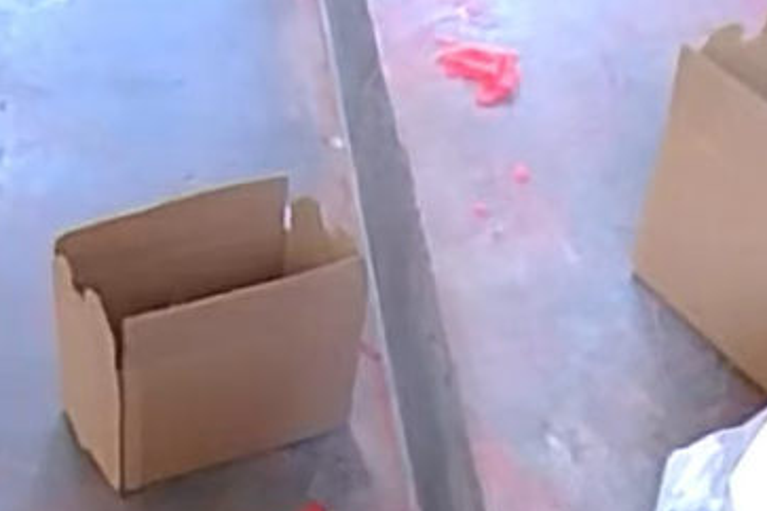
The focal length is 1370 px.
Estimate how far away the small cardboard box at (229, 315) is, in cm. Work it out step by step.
Edge pixels: (59, 372), (366, 282)
Real span ≈ 24.3 cm
Span in pixels = √((366 − 59)² + (372 − 282)²) = 320 px
Distance from the camera = focal length × real span ÷ span in pixels = 1370 × 24.3 ÷ 320 = 104.0 cm
